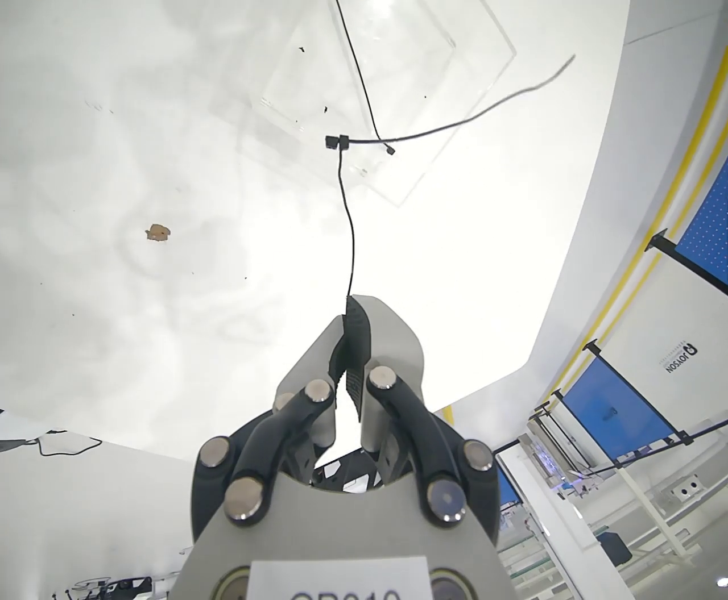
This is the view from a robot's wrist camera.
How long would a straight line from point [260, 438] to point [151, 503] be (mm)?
about 2908 mm

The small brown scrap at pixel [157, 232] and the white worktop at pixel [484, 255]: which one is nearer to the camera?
the small brown scrap

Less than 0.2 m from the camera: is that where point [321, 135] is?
yes

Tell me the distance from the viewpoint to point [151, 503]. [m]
about 2.053 m

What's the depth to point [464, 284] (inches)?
about 12.6 in

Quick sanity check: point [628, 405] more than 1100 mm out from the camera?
yes

